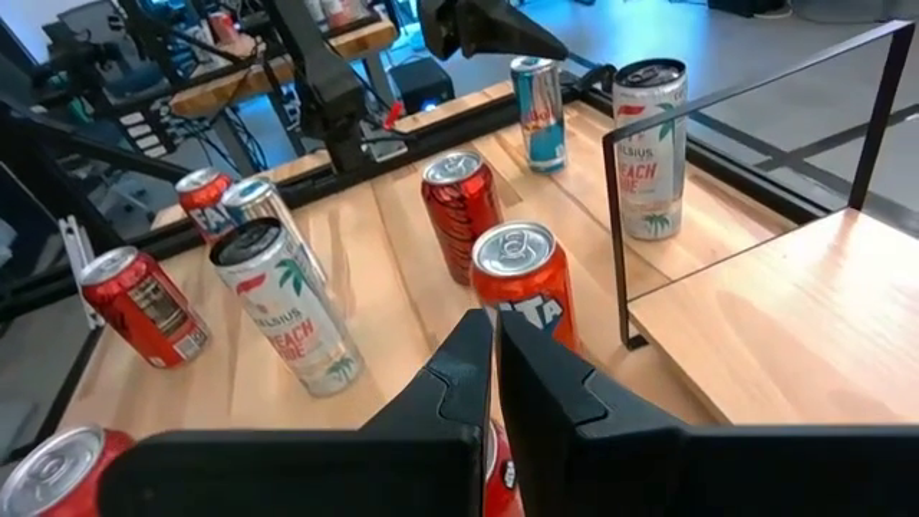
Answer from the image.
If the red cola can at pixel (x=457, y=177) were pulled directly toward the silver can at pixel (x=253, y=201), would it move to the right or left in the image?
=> left
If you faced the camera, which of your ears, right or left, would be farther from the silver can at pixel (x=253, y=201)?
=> left
